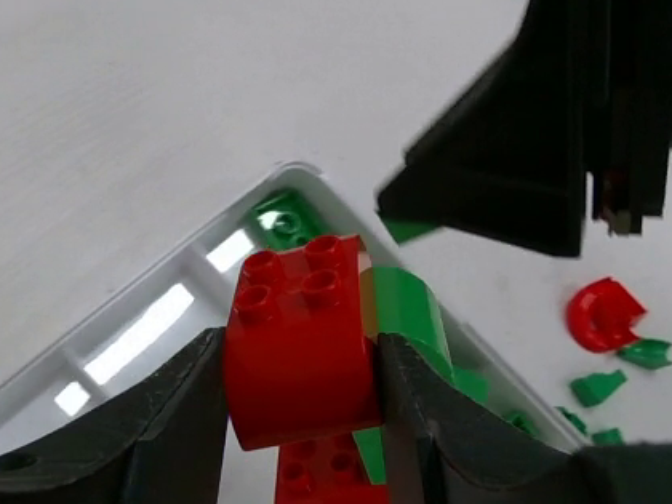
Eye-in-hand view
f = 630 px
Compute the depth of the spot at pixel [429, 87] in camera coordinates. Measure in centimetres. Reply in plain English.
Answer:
The scene depth at the spot at pixel [429, 87] is 48.0 cm.
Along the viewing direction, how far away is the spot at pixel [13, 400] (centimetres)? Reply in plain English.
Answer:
The range from the camera to the spot at pixel [13, 400] is 28.1 cm.
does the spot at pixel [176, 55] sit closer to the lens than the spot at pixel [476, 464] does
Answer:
no
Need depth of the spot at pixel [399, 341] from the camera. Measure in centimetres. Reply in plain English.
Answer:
The distance from the camera to the spot at pixel [399, 341] is 13.2 cm.
